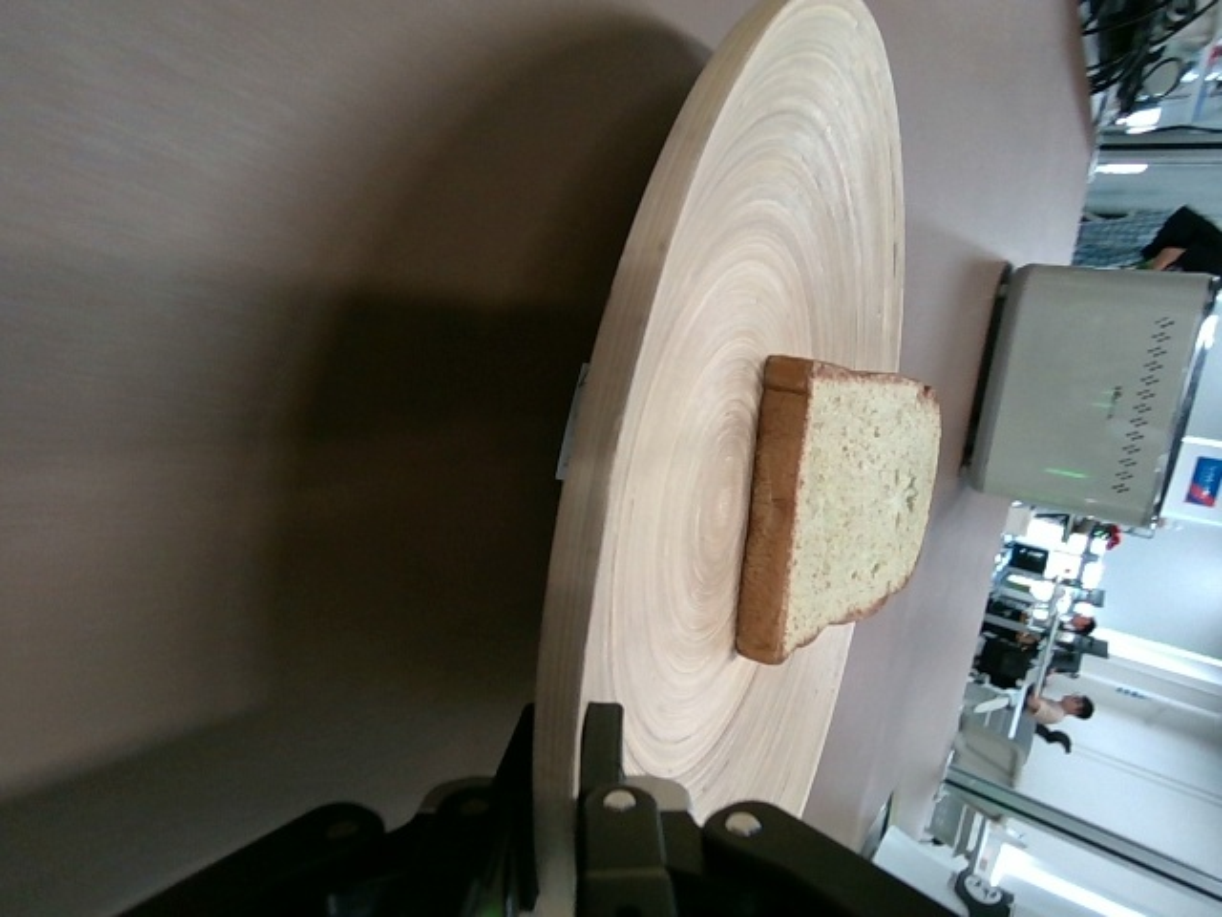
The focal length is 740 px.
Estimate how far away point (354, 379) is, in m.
0.150
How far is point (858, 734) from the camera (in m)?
0.648
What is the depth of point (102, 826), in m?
0.127
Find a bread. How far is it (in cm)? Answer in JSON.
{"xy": [846, 438], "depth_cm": 26.8}
